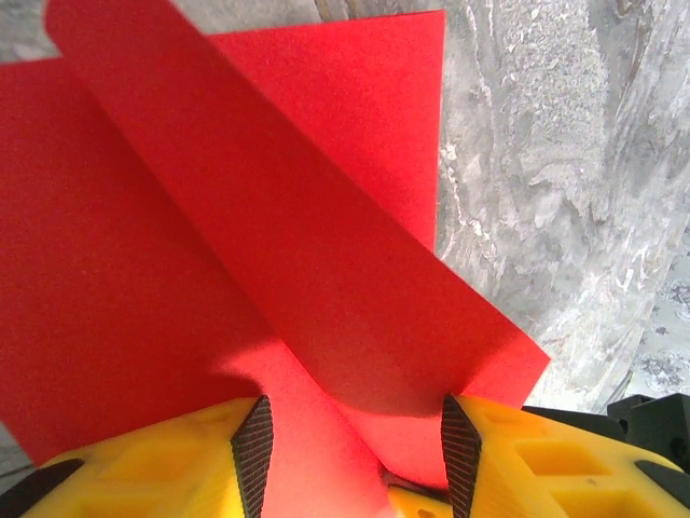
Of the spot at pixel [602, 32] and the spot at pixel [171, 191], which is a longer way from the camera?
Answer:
the spot at pixel [602, 32]
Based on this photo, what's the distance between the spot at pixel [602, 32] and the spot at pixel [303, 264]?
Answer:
roughly 152 mm
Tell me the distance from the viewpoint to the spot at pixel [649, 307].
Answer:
roughly 506 mm
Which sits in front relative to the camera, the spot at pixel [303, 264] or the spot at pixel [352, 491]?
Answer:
the spot at pixel [303, 264]
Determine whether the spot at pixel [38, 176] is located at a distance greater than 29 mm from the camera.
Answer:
yes
